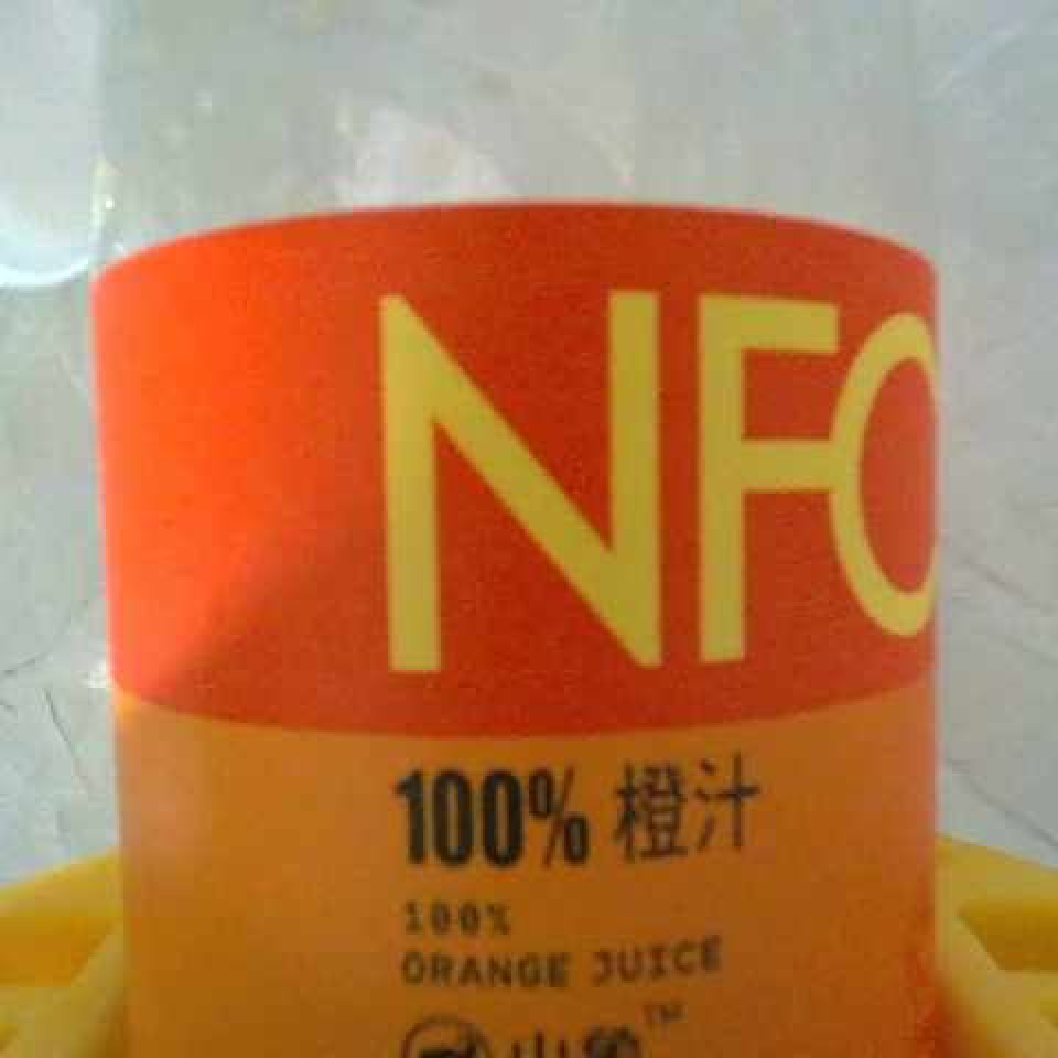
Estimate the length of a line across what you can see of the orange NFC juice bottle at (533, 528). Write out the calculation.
True size ~ 5.7 cm
Edges: (106, 528), (933, 528)
Apparent size = 933 - 106 = 827 px
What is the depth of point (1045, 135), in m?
0.112
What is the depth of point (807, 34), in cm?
11.8
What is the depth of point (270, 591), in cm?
5.0
